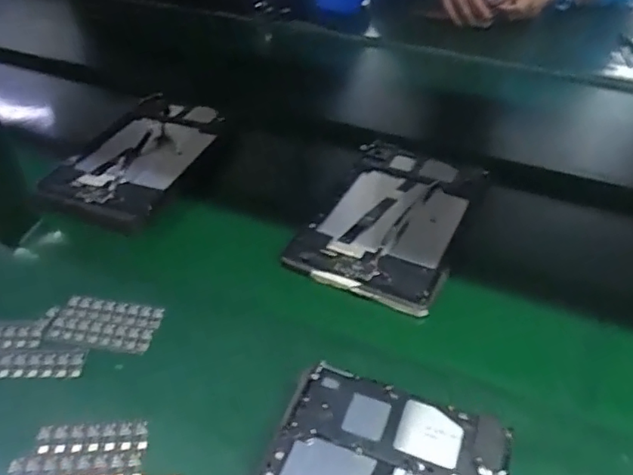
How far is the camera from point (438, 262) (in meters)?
0.54

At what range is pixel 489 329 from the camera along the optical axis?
1.609 feet

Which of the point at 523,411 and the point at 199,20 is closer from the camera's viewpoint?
the point at 523,411

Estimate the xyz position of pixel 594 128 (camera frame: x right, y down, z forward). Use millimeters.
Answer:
(467, -182, 925)

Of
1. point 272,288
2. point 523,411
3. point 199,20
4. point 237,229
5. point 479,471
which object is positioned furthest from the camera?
point 199,20

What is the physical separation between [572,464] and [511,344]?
0.363ft

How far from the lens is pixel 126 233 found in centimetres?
58.6

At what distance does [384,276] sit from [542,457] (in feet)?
0.66

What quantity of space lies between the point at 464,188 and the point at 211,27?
78.8 cm

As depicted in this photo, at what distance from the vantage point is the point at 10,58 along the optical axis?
3.080 feet

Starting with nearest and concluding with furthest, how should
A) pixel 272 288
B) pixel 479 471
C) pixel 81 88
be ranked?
pixel 479 471 < pixel 272 288 < pixel 81 88

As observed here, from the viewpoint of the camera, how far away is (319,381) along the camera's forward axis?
1.363ft

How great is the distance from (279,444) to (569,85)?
79.2 cm

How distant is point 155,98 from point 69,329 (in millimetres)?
393

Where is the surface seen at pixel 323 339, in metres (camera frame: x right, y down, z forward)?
(0.006, 0.092, 0.497)

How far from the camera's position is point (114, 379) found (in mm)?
462

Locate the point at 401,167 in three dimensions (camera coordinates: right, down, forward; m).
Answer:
(0.103, -0.085, 0.671)

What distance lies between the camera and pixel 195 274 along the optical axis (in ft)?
1.85

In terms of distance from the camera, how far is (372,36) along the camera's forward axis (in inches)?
40.87

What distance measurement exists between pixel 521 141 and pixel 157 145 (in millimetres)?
605

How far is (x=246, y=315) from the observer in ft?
1.72

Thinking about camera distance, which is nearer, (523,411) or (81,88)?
(523,411)

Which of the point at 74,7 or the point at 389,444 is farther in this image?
the point at 74,7
